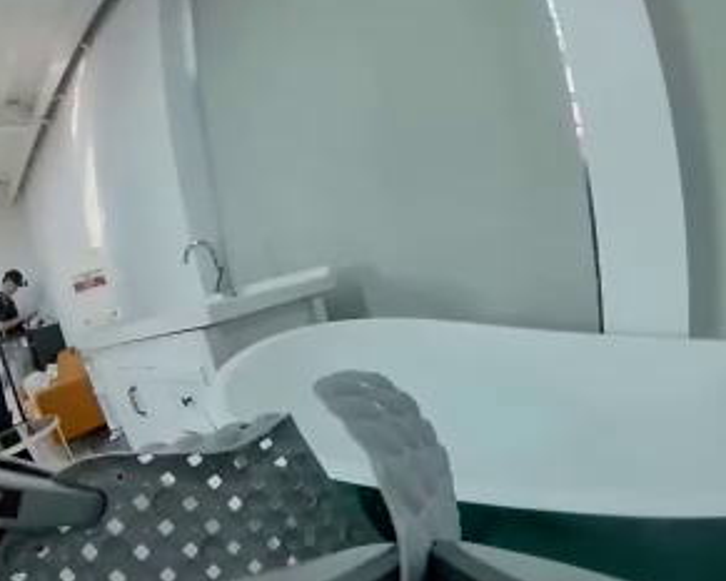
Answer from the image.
> distance from camera to the point at 205,377?
Roughly 0.954 m.
> Find the distance between the point at 238,183 and the camera.
Roughly 1.696 m.
> Distance of the point at 233,135 relative to the point at 602,372?
Roughly 1.700 m.
> What's the depth to the point at 93,412?
Roughly 2.516 m.
> I want to know how far the point at 233,135 is from the camera.
Roughly 1.666 m.
> Can you tell how far the point at 452,195 is from the camera?
Roughly 1.152 m.
